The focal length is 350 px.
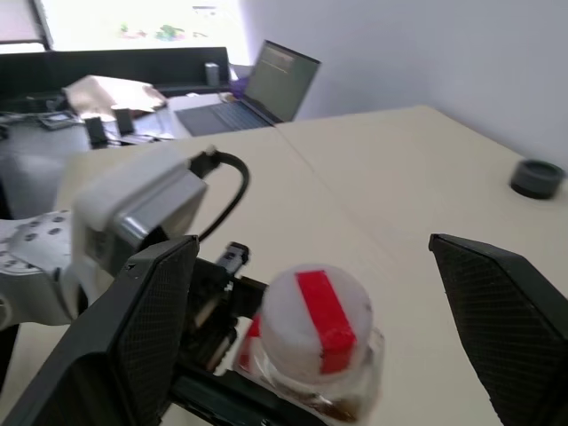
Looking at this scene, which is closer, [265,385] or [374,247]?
[265,385]

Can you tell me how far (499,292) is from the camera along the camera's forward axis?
0.073 m

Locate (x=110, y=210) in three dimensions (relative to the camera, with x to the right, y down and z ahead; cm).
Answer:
(-5.8, -0.1, 11.8)

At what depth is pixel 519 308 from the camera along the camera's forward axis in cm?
6.7

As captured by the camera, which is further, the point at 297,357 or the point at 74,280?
the point at 74,280

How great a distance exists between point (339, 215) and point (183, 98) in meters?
0.832

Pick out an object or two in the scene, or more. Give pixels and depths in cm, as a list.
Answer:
- cap (315, 311): 10.4 cm

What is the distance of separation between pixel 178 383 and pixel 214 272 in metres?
0.055

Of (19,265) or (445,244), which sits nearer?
(445,244)

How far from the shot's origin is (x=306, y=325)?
0.102 m

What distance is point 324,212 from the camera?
0.489 meters

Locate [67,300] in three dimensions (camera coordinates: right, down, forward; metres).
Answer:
(-0.122, 0.049, 0.198)

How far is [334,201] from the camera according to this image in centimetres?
51.1

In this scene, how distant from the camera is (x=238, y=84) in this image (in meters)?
1.131

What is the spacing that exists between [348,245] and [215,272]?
285 millimetres

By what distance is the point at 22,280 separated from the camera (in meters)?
0.195

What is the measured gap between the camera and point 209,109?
3.465 ft

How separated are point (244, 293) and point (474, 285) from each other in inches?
4.87
